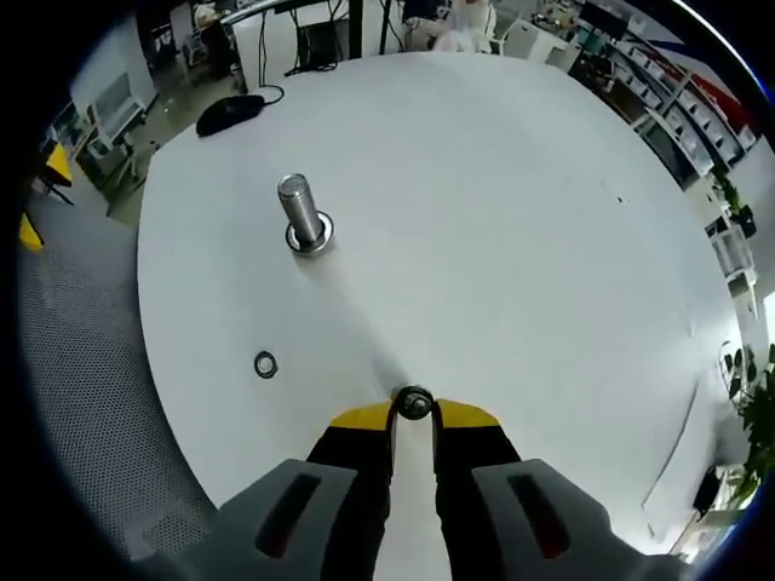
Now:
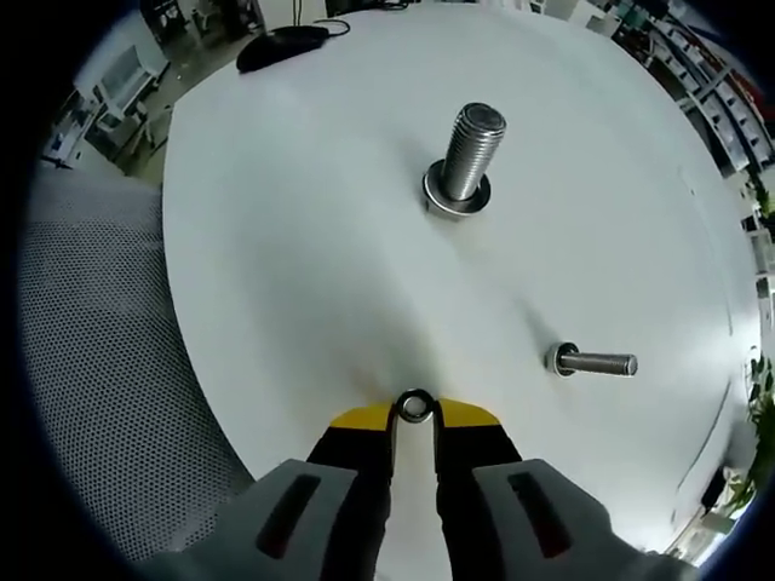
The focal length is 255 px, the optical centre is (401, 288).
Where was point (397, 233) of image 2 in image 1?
[276, 273]
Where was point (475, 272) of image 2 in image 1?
[327, 302]
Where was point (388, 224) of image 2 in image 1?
[271, 267]
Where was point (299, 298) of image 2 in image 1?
[214, 316]
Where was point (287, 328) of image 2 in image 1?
[205, 336]
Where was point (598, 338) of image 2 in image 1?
[459, 362]
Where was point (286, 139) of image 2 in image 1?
[223, 201]
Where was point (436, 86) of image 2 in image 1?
[337, 149]
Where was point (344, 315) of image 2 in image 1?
[237, 329]
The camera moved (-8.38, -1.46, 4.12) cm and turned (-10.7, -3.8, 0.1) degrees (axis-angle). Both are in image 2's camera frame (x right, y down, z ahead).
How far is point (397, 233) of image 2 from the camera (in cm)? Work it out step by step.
Match in image 1: (276, 273)
Lens distortion: too large to triangulate
Depth by eye ≈ 14.3 cm
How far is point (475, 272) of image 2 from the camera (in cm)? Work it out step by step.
Match in image 1: (327, 302)
Lens distortion: small
Corrected for the turn = (327, 302) rotated by (10.7, 3.8, -0.1) degrees = (345, 254)
Shift in x = 345 − 475 = -130 px
Pixels from centre = 345 − 401 = -56 px
Depth = (focal length × move right − pixels from centre × move ahead) ÷ shift = (255 × (-8.38) − (-56) × 4.12) ÷ (-130) = (-2136.9 − (-230.72)) ÷ (-130) = -1906.18 ÷ (-130) = 14.7 cm
